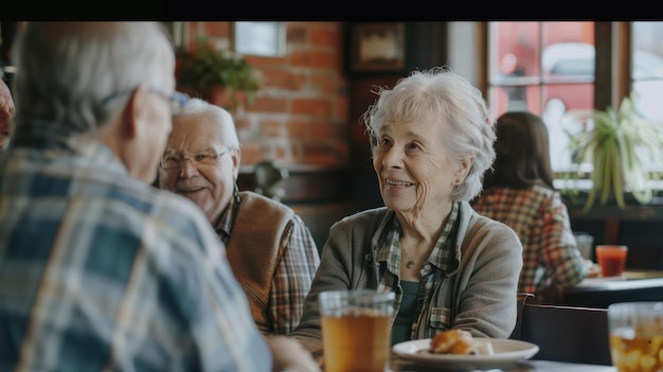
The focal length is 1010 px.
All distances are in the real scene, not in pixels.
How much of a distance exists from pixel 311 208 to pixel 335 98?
2.20ft

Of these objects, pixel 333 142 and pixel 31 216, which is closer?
pixel 31 216

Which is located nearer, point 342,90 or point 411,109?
point 411,109

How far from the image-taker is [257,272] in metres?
2.26

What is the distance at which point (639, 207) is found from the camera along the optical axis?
15.3ft

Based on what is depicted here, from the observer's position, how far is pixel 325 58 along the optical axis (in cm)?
555

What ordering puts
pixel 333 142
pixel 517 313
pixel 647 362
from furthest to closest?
pixel 333 142
pixel 517 313
pixel 647 362

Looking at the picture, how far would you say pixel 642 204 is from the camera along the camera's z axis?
15.3 ft

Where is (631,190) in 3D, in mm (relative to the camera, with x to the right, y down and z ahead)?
(1375, 19, 4629)

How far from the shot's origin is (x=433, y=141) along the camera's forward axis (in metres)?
2.07

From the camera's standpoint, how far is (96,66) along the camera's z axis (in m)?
1.09

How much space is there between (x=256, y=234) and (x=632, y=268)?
213cm

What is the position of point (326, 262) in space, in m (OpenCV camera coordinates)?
(-0.01, 0.16, 2.06)

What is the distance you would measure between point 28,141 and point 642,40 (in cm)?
427

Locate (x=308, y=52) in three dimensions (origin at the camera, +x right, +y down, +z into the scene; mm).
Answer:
(-122, -716, 5426)

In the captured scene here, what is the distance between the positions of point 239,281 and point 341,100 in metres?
3.47

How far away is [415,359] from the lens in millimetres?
1496

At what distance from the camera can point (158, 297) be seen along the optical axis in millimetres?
984

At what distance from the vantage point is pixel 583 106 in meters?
5.04

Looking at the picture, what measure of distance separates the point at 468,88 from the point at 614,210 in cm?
285

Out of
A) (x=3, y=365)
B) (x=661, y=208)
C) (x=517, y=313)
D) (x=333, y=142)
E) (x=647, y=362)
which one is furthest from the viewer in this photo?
(x=333, y=142)

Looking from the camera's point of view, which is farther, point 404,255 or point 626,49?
point 626,49

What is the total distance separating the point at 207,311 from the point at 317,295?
1.01 meters
